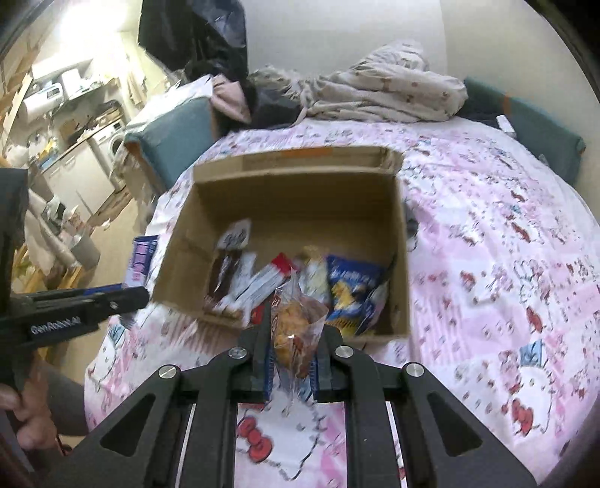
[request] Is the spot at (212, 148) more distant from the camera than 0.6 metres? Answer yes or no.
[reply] yes
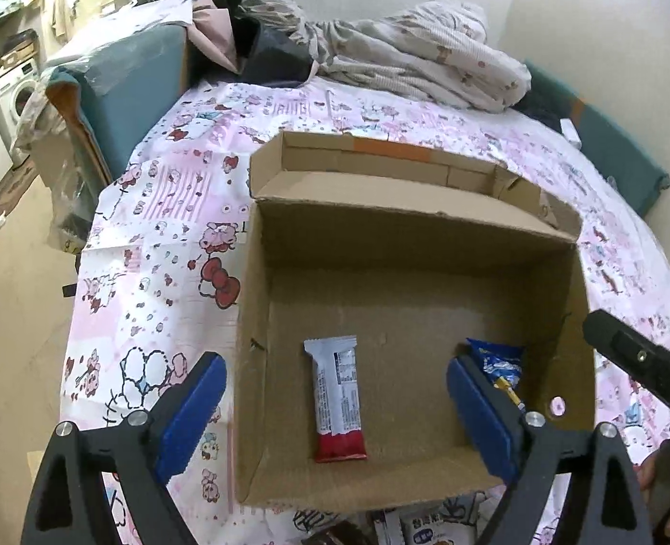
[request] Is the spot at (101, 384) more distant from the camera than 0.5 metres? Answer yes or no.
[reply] no
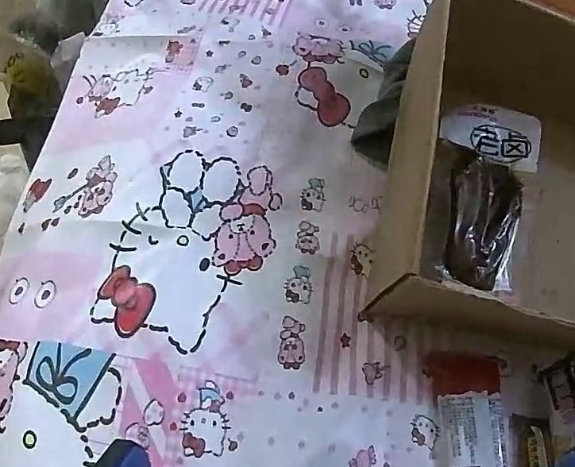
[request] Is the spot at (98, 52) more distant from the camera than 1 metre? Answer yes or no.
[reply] no
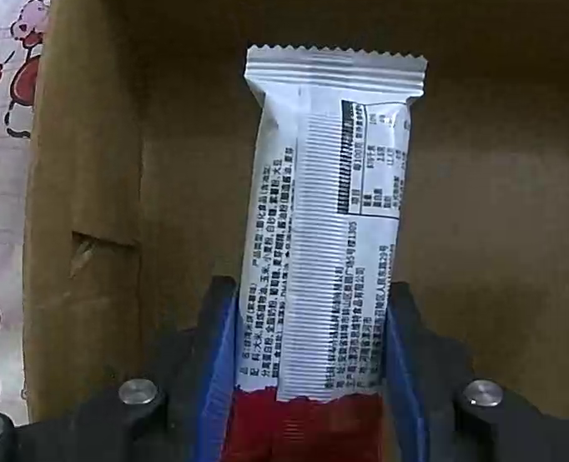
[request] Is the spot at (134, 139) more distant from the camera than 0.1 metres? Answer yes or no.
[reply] yes
